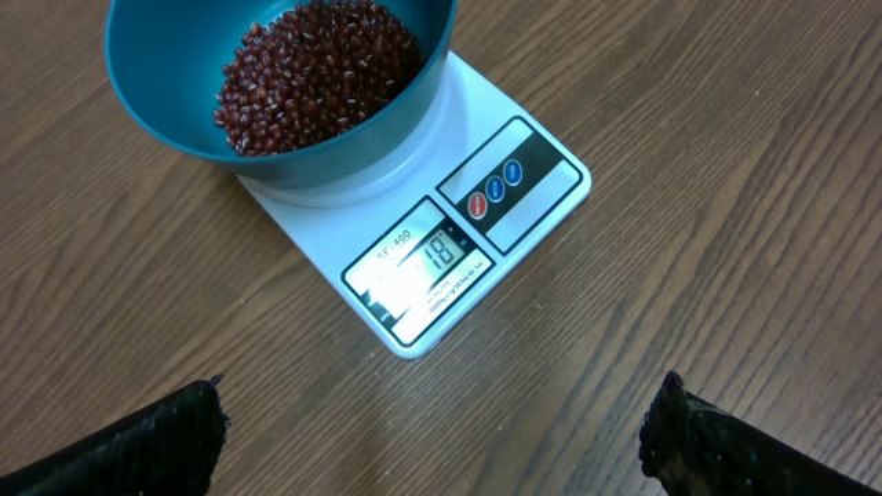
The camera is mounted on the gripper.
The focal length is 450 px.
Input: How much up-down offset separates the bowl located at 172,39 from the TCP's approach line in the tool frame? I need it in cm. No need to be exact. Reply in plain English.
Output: 7 centimetres up.
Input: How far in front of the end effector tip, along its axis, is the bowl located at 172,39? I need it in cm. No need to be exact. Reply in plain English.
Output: It's 19 centimetres.
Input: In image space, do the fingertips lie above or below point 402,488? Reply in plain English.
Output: The fingertips appear above point 402,488 in the shot.
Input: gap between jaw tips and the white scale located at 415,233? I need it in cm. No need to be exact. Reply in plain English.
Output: Something like 16 centimetres.
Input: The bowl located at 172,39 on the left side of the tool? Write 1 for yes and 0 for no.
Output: 1
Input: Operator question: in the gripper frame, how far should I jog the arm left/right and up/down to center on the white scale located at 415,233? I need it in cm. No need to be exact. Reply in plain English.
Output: Move the gripper 1 centimetre left and 3 centimetres down.
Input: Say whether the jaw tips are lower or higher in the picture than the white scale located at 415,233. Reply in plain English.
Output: The jaw tips are lower in the picture.
